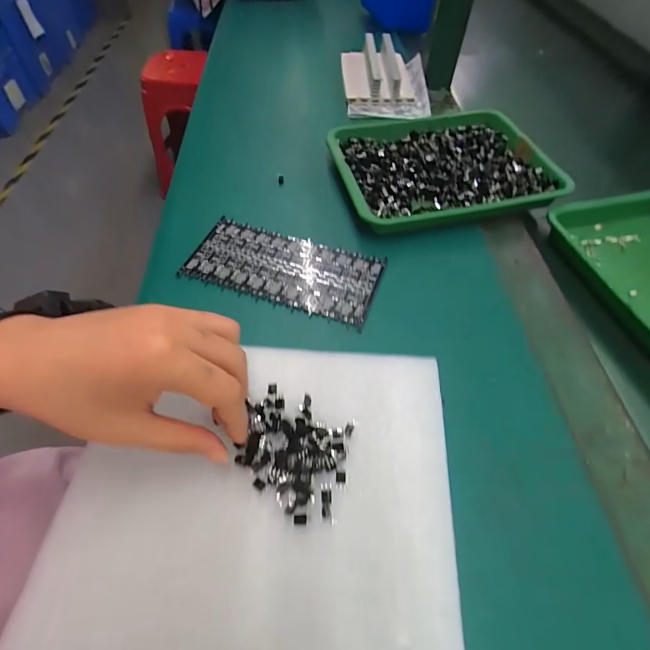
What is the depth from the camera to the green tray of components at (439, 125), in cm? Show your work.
Edges: (352, 205), (563, 170)
Physical span across the line of sight ≈ 22.6 cm
Apparent span = √((563 - 352)² + (205 - 170)²) = 214 px
Focal length ≈ 380 px
Distance from the camera = focal length · physical span / apparent span = 380 · 22.6 / 214 = 40.1 cm
